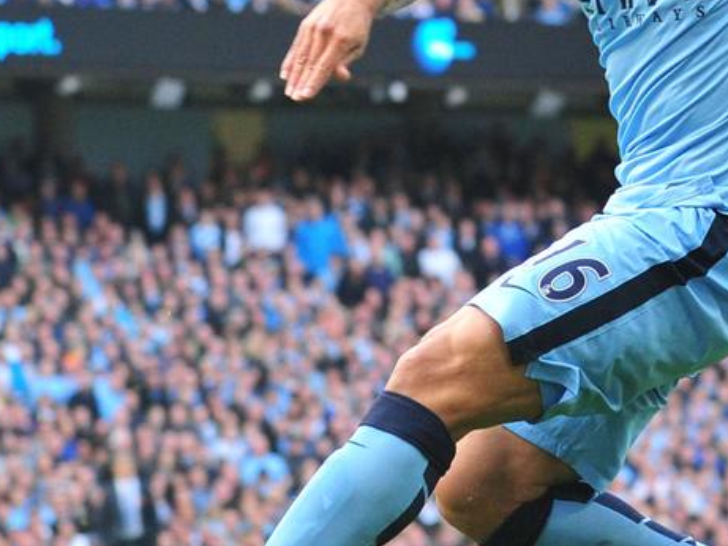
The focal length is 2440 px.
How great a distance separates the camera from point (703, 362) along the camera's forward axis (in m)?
5.80

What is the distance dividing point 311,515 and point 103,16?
18.6m

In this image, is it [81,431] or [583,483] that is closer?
[583,483]

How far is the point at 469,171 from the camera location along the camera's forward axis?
90.5 feet

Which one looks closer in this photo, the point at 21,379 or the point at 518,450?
the point at 518,450

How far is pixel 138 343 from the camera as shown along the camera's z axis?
22.3m

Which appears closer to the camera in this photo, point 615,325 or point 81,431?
point 615,325

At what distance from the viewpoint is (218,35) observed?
78.9 ft

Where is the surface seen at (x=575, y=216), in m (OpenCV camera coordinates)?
(2.37, -0.64, 27.83)

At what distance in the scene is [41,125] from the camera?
26.4 m

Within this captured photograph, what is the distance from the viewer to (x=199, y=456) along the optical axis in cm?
2123

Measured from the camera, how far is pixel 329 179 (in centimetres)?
2641

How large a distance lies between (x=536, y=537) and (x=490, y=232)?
66.3 feet

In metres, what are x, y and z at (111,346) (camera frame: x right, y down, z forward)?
(-2.30, 0.67, 22.19)

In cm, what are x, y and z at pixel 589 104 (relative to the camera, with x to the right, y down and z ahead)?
(271, -203, 2972)

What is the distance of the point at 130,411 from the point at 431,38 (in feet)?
19.3

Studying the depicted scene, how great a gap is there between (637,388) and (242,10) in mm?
18671

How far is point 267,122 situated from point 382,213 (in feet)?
8.98

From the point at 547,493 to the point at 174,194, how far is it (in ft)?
62.6

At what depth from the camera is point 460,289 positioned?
25162 millimetres

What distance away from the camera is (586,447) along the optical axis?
6161mm
